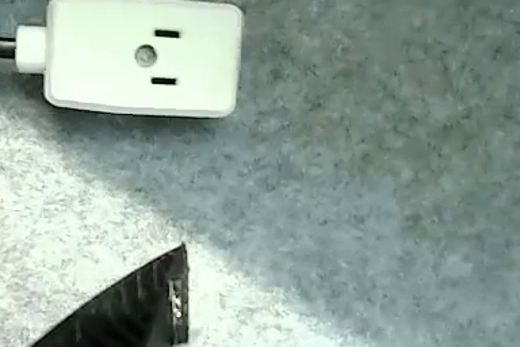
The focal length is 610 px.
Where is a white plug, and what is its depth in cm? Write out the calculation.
Position in the image: (142, 56)
Opposite edges: (17, 47), (238, 62)
Apparent span = sqrt((238 - 17)^2 + (62 - 47)^2) = 222 px
Physical span: about 5.6 cm
Distance = focal length * physical span / apparent span = 610 * 5.6 / 222 = 15.4 cm
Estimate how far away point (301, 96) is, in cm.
18.3
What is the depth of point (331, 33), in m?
0.180
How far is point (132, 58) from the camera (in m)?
0.154
